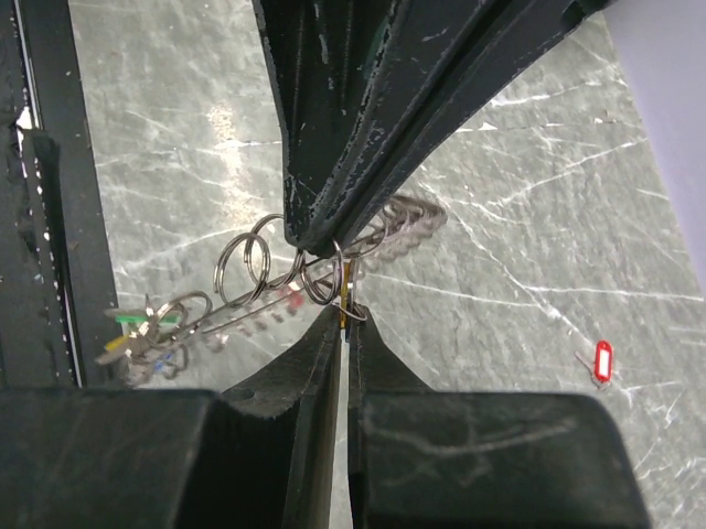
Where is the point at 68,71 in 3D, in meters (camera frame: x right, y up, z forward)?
(-0.251, 0.164, 0.368)

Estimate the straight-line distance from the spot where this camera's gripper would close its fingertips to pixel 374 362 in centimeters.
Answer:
5.6

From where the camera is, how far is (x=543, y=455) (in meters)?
0.031

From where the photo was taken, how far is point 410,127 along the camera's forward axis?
8.9cm

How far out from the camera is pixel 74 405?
34 millimetres

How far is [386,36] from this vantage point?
0.233 ft

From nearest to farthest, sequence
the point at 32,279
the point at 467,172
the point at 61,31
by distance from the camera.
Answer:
the point at 32,279 → the point at 61,31 → the point at 467,172

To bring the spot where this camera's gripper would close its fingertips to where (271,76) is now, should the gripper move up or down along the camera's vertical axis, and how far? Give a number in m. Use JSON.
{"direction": "up", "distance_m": 0.064}

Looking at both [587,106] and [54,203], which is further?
[587,106]

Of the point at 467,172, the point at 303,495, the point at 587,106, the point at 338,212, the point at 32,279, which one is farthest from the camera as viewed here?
the point at 587,106

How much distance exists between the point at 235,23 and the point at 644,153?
57.4 centimetres

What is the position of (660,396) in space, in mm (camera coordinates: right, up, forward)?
(369, -165, 529)

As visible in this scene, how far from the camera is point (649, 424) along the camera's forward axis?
1.682 feet

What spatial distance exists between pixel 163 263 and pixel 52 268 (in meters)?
0.079

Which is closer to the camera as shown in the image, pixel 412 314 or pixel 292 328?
pixel 292 328

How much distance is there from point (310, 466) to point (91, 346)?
332 millimetres

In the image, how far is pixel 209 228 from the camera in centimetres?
37.8

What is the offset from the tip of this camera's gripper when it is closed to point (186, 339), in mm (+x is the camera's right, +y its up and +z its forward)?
(-137, -45, 204)

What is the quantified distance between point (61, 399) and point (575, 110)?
2.204 ft

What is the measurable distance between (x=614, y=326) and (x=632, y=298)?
0.053m

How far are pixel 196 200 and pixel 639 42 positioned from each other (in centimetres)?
66.3

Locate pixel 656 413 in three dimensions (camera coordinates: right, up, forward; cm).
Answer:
(35.9, -18.4, 52.1)

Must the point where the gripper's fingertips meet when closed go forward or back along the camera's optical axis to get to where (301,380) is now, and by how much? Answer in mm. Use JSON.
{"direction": "back", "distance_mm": 65}

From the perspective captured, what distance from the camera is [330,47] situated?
0.089 m

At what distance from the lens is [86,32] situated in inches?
14.85

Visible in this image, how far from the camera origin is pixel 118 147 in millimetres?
366

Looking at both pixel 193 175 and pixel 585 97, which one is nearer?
pixel 193 175
